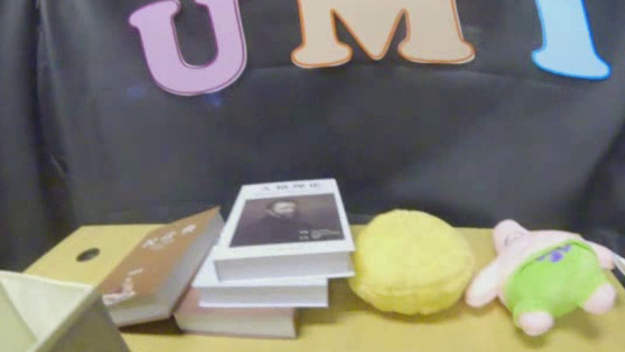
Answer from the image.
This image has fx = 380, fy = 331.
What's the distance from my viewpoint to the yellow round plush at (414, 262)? 43.0 centimetres
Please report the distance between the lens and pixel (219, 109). 85.7 centimetres
